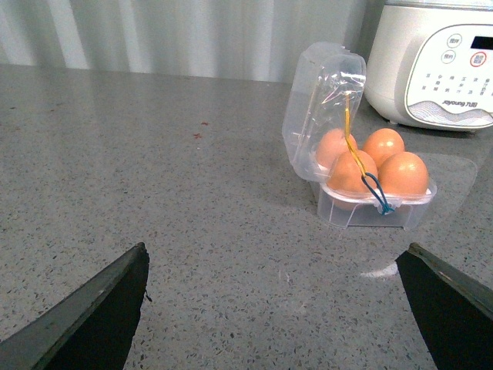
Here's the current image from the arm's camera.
The gripper tips — how far from the egg located at column 384, row 142? 9.4 inches
